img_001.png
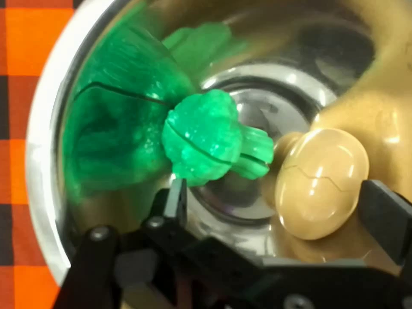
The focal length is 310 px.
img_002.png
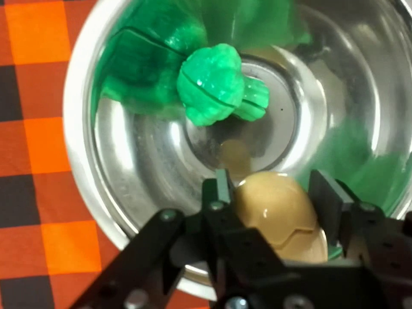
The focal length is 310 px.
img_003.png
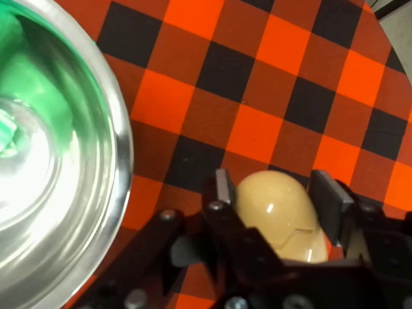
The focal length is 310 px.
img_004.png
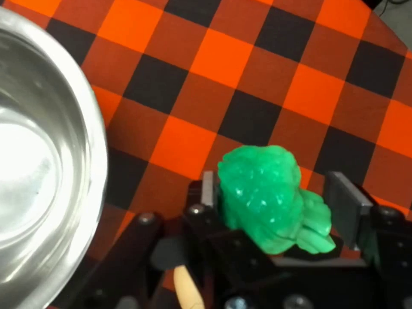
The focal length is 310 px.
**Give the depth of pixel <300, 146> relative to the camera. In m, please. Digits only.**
0.252

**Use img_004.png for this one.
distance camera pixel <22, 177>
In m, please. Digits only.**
0.239

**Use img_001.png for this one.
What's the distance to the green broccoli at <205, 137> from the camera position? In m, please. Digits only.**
0.159

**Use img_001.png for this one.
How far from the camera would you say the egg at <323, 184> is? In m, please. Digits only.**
0.160

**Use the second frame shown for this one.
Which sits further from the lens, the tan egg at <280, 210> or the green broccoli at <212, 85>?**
green broccoli

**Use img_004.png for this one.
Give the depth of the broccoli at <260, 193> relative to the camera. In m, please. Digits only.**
0.134

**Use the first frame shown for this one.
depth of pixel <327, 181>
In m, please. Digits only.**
0.160

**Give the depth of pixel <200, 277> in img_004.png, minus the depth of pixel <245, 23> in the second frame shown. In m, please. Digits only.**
-0.085

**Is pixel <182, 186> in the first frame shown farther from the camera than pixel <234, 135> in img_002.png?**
Nope

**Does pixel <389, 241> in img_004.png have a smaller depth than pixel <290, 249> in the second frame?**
Yep

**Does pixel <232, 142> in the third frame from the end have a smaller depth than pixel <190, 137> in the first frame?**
Nope

